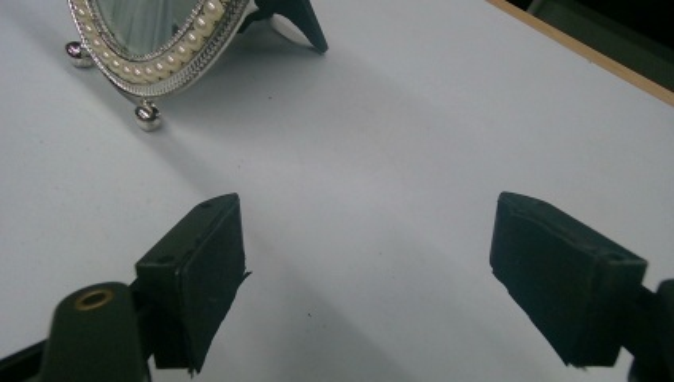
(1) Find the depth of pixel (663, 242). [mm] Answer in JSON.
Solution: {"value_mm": 206}
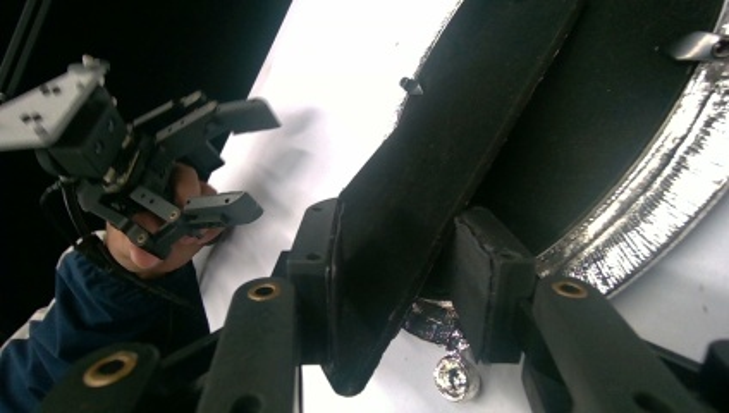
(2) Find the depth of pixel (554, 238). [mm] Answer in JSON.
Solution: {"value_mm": 86}
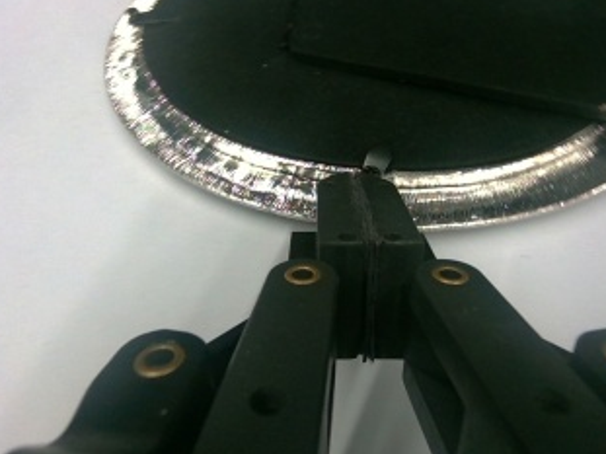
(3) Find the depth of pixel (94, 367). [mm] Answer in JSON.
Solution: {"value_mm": 107}
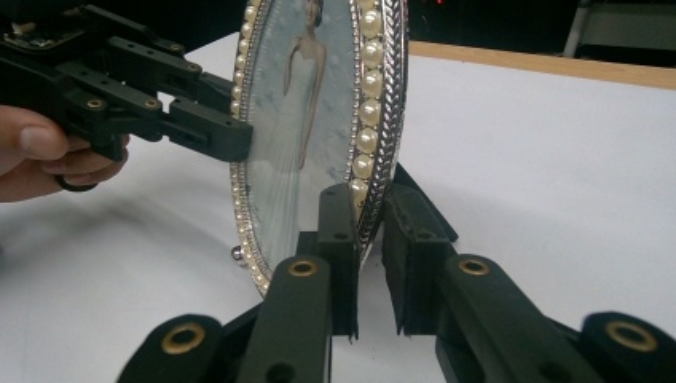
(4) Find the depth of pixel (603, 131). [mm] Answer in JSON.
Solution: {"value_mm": 273}
